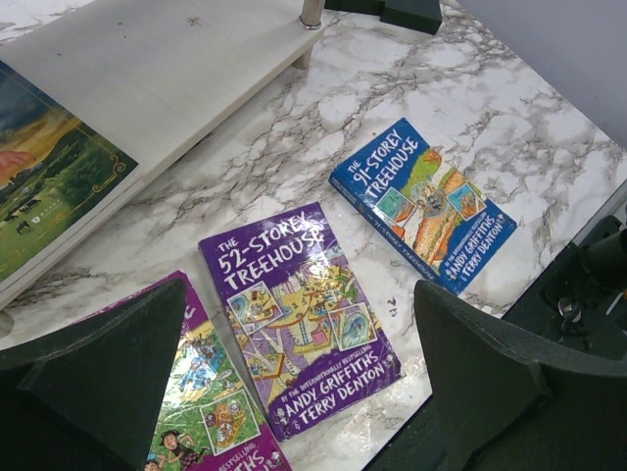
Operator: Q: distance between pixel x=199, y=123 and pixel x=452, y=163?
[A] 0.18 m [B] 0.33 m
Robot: [B]
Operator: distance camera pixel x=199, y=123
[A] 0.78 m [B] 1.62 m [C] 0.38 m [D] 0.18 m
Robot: [C]
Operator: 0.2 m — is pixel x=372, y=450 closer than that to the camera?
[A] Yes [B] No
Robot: [B]
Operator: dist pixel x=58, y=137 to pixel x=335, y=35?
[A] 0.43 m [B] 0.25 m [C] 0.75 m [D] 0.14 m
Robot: [A]
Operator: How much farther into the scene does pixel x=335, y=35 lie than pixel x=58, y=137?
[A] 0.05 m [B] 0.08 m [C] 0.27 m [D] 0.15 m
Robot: [C]
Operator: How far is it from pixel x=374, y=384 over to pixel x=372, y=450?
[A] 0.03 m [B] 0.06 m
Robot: [B]
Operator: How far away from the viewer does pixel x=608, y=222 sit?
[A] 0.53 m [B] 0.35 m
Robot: [A]
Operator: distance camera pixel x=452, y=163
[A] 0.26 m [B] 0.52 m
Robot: [B]
